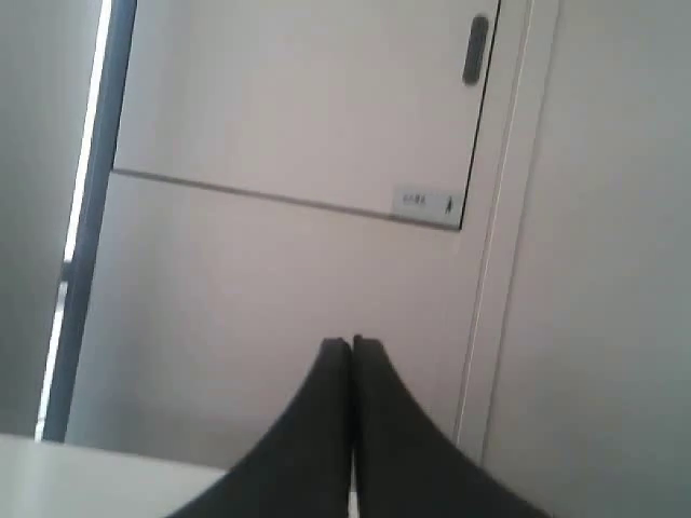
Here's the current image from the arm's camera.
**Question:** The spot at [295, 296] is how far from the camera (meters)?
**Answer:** The depth is 0.900 m.

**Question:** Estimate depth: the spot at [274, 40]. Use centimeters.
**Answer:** I'd say 87.7 cm.

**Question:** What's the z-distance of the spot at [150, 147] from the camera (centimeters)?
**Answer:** Approximately 88.9 cm.

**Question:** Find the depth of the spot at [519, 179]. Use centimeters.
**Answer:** 86.9 cm, roughly.

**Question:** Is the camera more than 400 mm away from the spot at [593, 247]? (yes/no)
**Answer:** yes

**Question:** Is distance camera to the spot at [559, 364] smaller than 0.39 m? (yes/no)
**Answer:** no

